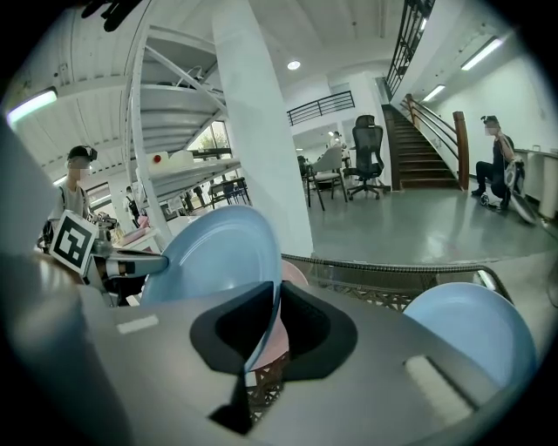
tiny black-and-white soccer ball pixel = Can't see any tiny black-and-white soccer ball.
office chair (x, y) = (366, 158)
